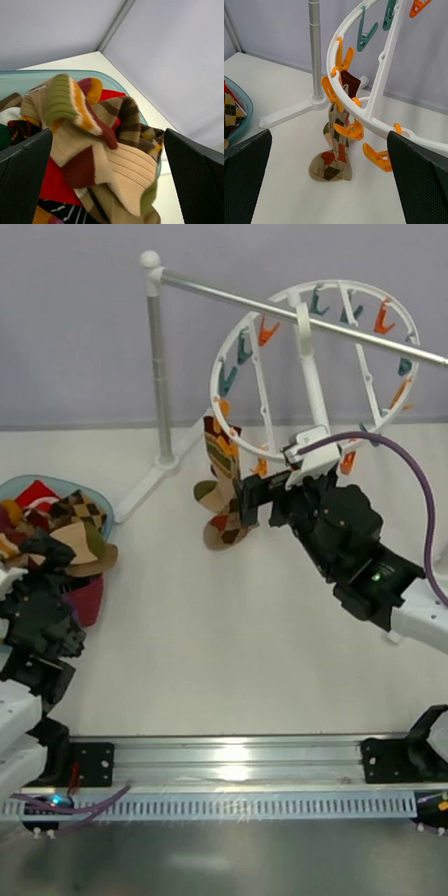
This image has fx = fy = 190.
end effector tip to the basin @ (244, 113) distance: 14.9 inches.
